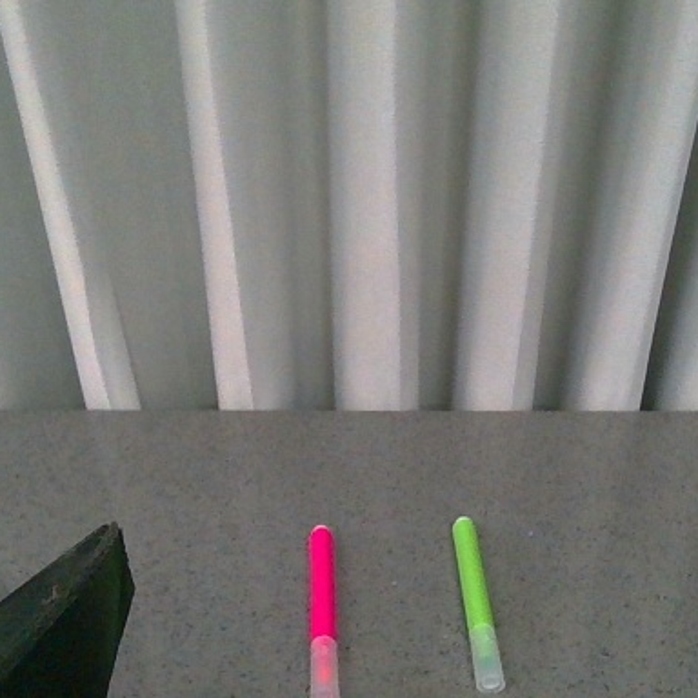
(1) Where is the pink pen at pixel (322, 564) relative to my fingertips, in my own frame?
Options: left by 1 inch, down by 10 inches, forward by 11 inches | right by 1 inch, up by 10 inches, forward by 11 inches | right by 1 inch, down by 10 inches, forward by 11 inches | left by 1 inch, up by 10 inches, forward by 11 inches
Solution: left by 1 inch, down by 10 inches, forward by 11 inches
